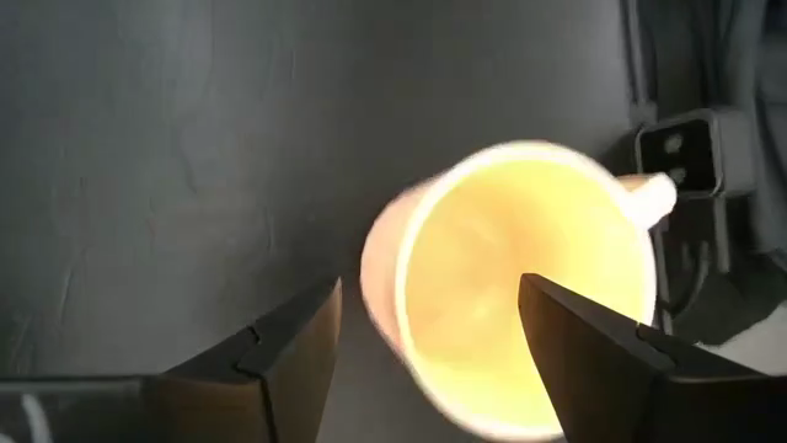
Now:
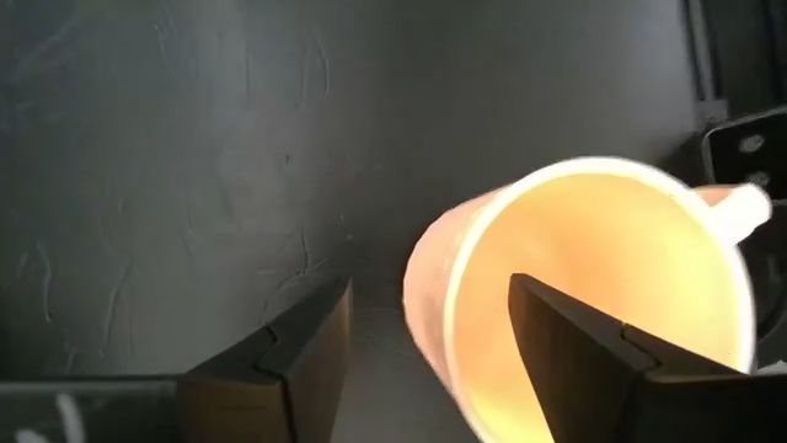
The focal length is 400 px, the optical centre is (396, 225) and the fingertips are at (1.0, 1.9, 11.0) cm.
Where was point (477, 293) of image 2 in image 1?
[429, 267]
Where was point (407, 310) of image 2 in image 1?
[364, 285]
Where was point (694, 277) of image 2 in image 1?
[613, 253]
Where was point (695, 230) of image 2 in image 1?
[616, 213]
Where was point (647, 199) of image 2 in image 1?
[578, 185]
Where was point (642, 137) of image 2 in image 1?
[583, 133]
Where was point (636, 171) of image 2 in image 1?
[568, 158]
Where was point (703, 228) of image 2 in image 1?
[623, 211]
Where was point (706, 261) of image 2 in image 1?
[624, 241]
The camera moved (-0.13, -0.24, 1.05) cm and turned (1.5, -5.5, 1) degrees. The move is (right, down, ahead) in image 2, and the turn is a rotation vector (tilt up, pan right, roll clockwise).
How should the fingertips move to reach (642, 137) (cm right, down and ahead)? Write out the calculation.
Match in image 1: (583, 133)
Lens distortion: small, but there's too little parallax to triangulate reliably
Depth ≈ 21.0 cm
Right of the camera ≈ 13.1 cm
Down from the camera ≈ -4.7 cm
From the fingertips = (right, down, depth) - fingertips = (13.1, -4.7, 21.0) - (1.0, 1.9, 11.0) = (12.1, -6.6, 10.0) cm
Between the fingers? no
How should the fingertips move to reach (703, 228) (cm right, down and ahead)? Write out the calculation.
Match in image 1: (623, 211)
Lens distortion: small, but there's too little parallax to triangulate reliably
Depth ≈ 10.1 cm
Right of the camera ≈ 7.9 cm
Down from the camera ≈ 0.1 cm
From the fingertips = (right, down, depth) - fingertips = (7.9, 0.1, 10.1) - (1.0, 1.9, 11.0) = (6.9, -1.8, -0.9) cm
Between the fingers? no
